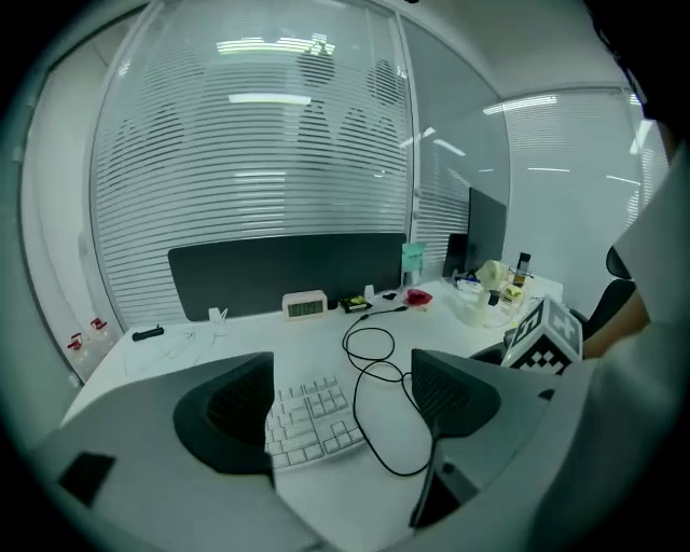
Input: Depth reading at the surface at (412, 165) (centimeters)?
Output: approx. 59.5 cm
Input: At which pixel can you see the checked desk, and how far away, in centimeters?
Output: not found
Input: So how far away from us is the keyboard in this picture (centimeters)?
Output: approx. 19.6 cm
